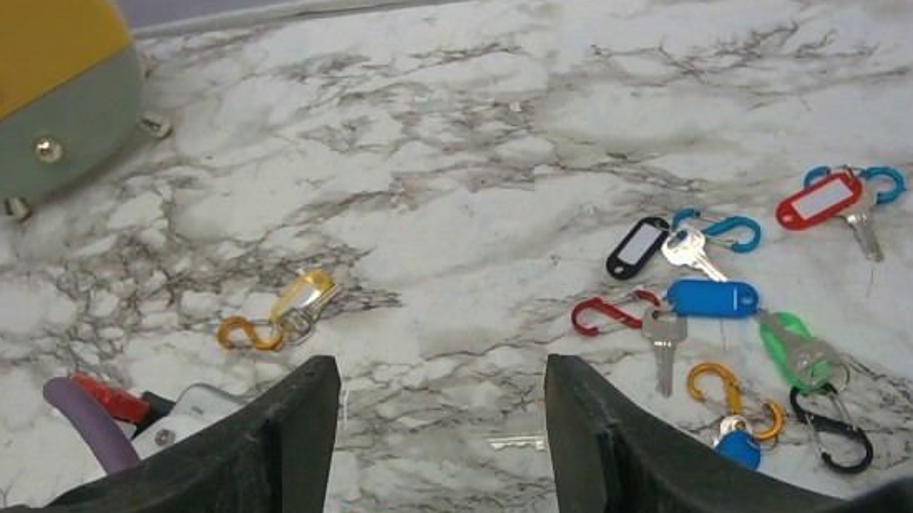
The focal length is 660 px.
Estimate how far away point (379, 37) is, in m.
0.61
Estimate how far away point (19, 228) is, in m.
0.60
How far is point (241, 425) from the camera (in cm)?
9.9
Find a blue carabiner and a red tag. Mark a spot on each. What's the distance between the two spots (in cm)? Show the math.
Blue carabiner: at (721, 224), depth ≈ 39.2 cm
Red tag: at (835, 191), depth ≈ 37.8 cm
Difference across the image ≈ 6.5 cm
Depth difference = 39.2 - 37.8 = 1.4 cm
Distance = √(difference across the image² + depth difference²) = √(6.5² + 1.4²) = 6.6 cm
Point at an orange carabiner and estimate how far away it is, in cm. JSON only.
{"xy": [229, 324], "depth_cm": 46.0}
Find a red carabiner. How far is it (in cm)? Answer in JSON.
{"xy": [595, 304], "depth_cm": 38.5}
